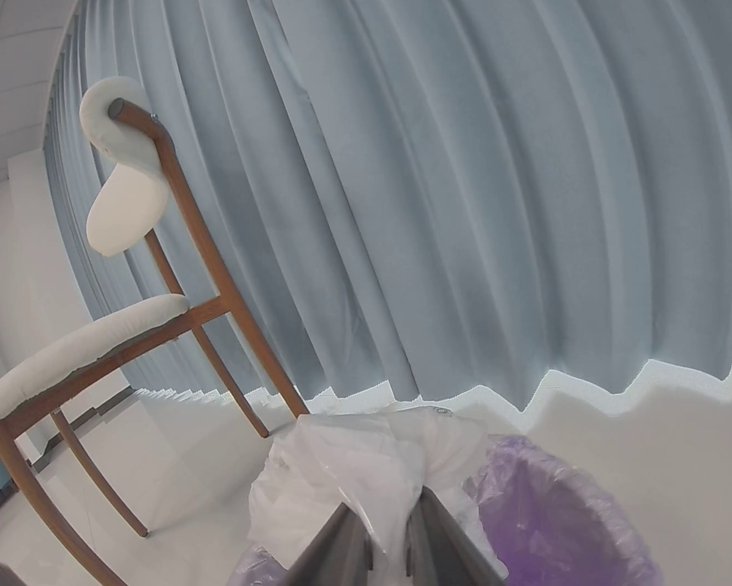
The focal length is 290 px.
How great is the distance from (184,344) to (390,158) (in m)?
1.177

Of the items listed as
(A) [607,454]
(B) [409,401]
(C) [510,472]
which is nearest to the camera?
(C) [510,472]

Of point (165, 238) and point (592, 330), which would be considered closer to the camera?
point (592, 330)

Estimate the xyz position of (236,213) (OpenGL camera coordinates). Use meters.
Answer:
(-0.325, 0.206, -0.695)

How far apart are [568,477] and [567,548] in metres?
0.043

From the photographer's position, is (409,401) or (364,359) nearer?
(409,401)

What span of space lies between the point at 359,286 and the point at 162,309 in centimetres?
33.5

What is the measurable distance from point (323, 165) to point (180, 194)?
0.243m

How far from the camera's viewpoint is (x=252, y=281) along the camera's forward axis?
72.8 cm

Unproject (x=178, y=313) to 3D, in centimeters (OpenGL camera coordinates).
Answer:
(-28.0, -2.2, -38.6)

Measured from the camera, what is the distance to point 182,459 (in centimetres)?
76.3

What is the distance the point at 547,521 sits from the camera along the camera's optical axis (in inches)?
4.30

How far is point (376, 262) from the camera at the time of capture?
20.67 inches

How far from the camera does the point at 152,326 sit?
1.085 feet

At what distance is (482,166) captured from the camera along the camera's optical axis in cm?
40.9

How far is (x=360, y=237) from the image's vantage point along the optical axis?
528mm

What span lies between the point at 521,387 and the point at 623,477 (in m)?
0.222

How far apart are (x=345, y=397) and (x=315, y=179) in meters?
0.517

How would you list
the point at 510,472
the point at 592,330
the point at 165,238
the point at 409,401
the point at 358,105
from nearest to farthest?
the point at 510,472 < the point at 592,330 < the point at 358,105 < the point at 409,401 < the point at 165,238

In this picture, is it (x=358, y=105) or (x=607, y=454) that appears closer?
(x=607, y=454)

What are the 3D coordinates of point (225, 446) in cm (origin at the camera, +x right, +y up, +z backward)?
(-44.9, -45.5, -75.6)

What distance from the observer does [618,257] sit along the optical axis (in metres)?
0.321

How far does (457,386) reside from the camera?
55.6 cm
